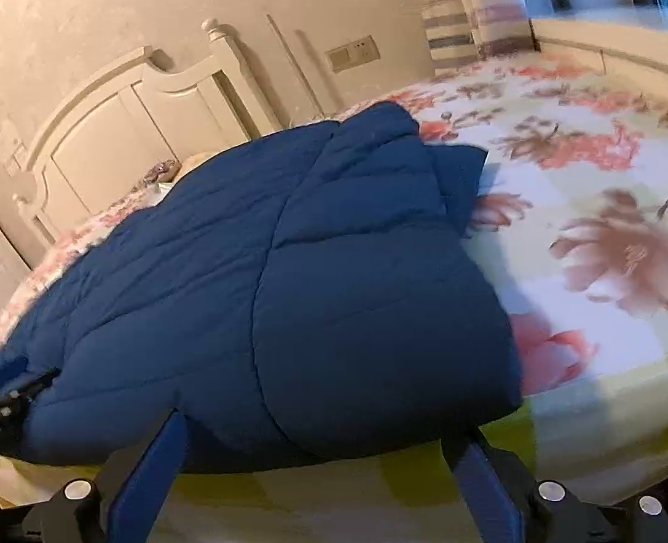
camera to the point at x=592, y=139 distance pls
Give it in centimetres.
The point at x=592, y=139 sits about 21.6 centimetres away.

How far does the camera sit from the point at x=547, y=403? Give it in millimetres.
Its depth is about 103 millimetres.

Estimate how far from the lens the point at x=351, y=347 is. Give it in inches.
Depth: 4.1 inches.

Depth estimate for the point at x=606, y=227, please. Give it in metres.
It's about 0.149 metres away.

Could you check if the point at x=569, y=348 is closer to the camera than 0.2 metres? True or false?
True

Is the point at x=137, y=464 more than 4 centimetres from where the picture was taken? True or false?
True

